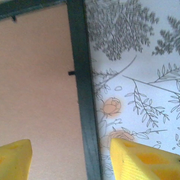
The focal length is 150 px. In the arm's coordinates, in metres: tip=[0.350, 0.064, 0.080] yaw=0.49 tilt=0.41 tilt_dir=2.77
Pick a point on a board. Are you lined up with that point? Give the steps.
Board: pixel (11, 75)
Spot straight below the gripper: (85, 117)
Error right in the image ≈ -0.088 m
Error up in the image ≈ 0.043 m
Image right, in the arm's axes = (cos(yaw), sin(yaw)) = (cos(0.49), sin(0.49)) = (0.882, 0.471)
Image up, in the arm's axes = (-sin(yaw), cos(yaw)) = (-0.471, 0.882)
Move = error right × image right + error up × image up = -0.088 × (0.882, 0.471) + 0.043 × (-0.471, 0.882) = (-0.098, -0.004) m
Target = tip + move = (0.350, 0.064) + (-0.098, -0.004) = (0.252, 0.060) m
Length of the move = √((-0.098)² + (-0.004)²) = 0.098 m
Lined up (within 0.02 m)? 0.098 ≥ 0.02, so no
